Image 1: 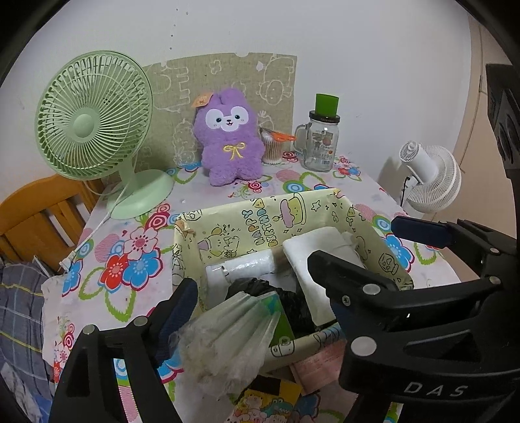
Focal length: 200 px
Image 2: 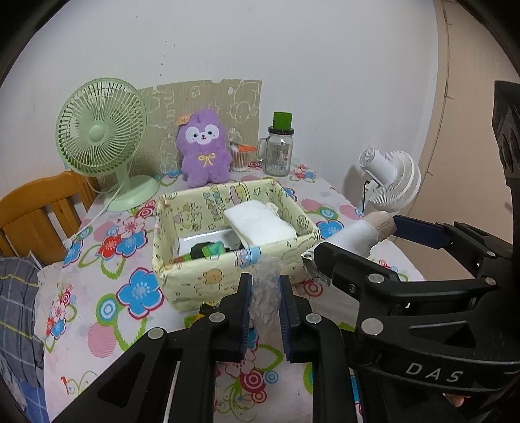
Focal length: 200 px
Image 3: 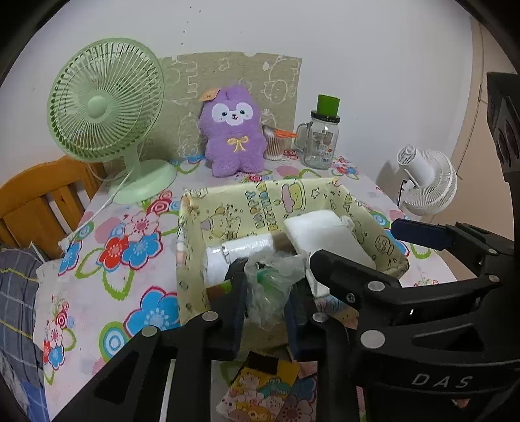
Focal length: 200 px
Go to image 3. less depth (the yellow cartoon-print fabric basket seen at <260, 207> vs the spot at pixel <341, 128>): The yellow cartoon-print fabric basket seen at <260, 207>.
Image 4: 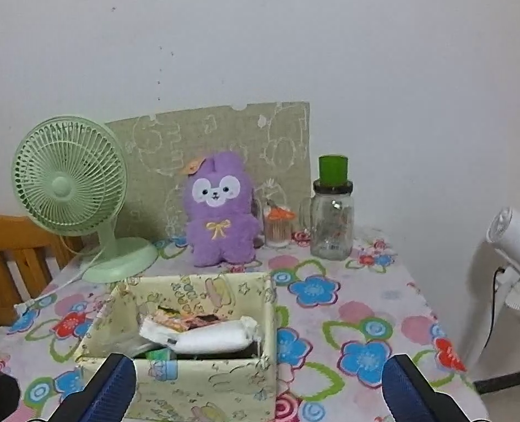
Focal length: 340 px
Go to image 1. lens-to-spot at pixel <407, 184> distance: 57.9 cm.
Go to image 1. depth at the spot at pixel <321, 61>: 37.9 cm.
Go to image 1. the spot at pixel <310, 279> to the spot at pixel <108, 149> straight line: 31.7 cm.
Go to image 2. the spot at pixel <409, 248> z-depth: 108.8 cm.
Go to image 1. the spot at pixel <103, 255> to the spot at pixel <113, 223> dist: 8.5 cm.
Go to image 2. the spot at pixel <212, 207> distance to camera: 32.1 cm.
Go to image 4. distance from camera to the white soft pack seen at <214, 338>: 30.5 cm.
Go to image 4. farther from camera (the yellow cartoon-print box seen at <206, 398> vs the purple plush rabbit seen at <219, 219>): The purple plush rabbit.
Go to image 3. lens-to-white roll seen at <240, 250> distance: 24.6 cm.
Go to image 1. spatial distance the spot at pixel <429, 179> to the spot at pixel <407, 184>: 10.1 cm.
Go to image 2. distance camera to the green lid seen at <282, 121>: 48.2 cm.
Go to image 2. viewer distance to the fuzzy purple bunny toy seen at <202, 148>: 46.9 cm.
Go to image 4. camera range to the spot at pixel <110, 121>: 67.4 cm.
